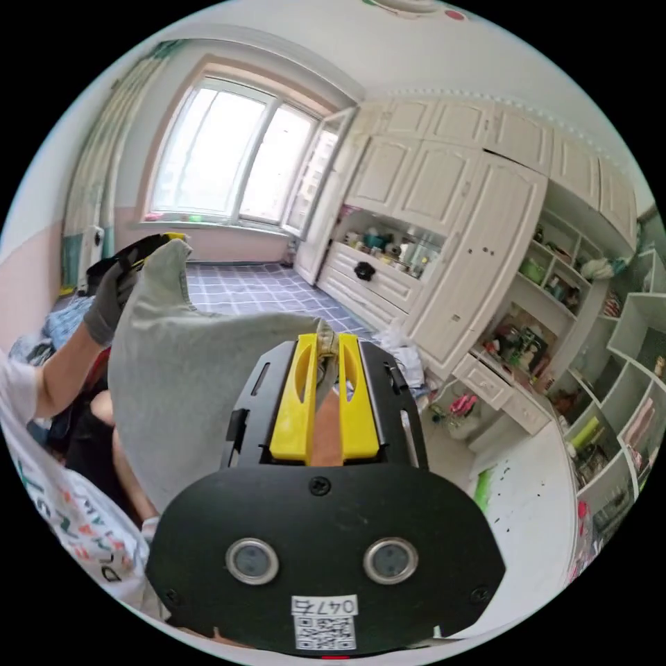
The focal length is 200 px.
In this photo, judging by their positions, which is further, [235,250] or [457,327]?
[235,250]

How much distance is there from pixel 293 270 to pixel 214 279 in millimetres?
1343

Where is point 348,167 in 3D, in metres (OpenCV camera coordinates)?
(0.192, -2.270, 2.003)

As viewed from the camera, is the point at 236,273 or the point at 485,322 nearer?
the point at 485,322

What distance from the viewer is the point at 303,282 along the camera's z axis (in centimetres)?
280.9

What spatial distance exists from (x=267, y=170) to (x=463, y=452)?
4975mm

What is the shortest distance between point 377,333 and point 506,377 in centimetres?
140.4

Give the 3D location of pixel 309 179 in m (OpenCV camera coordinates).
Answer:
(-0.397, -2.539, 2.495)

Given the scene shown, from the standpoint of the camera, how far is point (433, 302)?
5.652 ft

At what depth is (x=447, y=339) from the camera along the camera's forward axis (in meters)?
1.676

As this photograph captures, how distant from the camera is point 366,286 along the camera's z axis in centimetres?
220.9

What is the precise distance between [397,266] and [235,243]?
2.217 m

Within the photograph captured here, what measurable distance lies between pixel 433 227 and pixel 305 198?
2.055 m

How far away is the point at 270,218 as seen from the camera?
284.8 cm

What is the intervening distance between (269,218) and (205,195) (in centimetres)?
114.7

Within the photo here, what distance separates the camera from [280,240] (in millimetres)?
2869

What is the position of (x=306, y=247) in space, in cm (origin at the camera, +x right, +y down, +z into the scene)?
(-40.3, -136.9, 272.0)

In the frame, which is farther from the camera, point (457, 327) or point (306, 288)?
point (306, 288)

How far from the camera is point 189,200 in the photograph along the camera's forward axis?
6.050ft

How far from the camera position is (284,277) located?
276.3 cm

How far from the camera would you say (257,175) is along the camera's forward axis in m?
2.214
